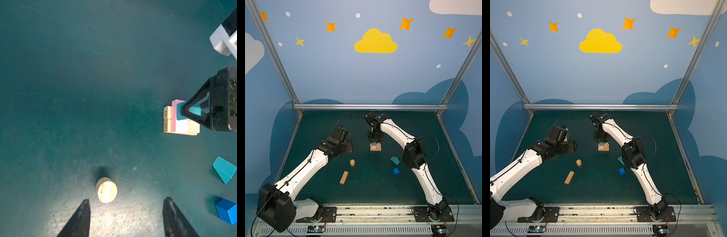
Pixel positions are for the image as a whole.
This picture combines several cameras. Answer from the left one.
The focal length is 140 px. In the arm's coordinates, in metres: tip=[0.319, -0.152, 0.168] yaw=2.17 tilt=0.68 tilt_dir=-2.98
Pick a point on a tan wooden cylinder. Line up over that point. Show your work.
Tan wooden cylinder: pixel (107, 189)
Spot straight below the gripper: (95, 166)
Offset right in the image ~ 0.014 m
Offset up in the image ~ -0.029 m
Image right, in the arm's axes = (cos(yaw), sin(yaw)) = (cos(2.17), sin(2.17)) = (-0.564, 0.826)
Image up, in the arm's axes = (-sin(yaw), cos(yaw)) = (-0.826, -0.564)
Move = offset right * image right + offset up * image up = 0.014 * (-0.564, 0.826) + (-0.029) * (-0.826, -0.564) = (0.016, 0.028) m
New position = tip + move = (0.319, -0.152) + (0.016, 0.028) = (0.335, -0.124) m
Distance to move = sqrt(0.016**2 + 0.028**2) = 0.032 m
Lined up before the move (within 0.02 m)? 0.032 >= 0.02, so no
